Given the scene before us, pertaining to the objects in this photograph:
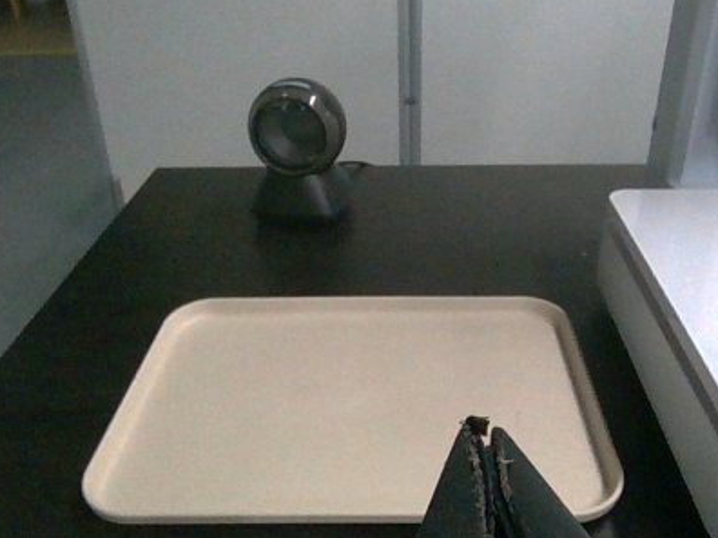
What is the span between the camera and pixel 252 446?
447 millimetres

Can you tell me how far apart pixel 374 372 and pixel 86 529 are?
203 mm

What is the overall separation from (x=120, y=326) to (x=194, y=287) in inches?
2.90

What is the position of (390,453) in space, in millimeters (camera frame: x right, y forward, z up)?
(19, 431, -111)

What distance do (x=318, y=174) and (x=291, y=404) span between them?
0.293 meters

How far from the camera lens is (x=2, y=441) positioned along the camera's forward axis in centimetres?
46.5

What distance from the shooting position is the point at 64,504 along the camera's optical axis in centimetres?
41.6

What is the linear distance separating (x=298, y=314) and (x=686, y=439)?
30.6 cm

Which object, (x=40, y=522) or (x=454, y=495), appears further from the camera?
(x=40, y=522)

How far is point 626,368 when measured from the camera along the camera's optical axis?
488 mm

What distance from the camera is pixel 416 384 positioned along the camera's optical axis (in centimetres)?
48.9

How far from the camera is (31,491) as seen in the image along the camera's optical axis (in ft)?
1.398

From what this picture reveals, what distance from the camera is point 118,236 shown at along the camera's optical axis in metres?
0.715

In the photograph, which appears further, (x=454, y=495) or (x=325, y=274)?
(x=325, y=274)

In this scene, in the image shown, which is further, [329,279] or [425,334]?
[329,279]

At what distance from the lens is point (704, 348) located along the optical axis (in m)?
0.362

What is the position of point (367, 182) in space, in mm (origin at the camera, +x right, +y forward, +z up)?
(10, 803, 95)

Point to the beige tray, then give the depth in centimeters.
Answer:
(271, 395), 49.0 centimeters
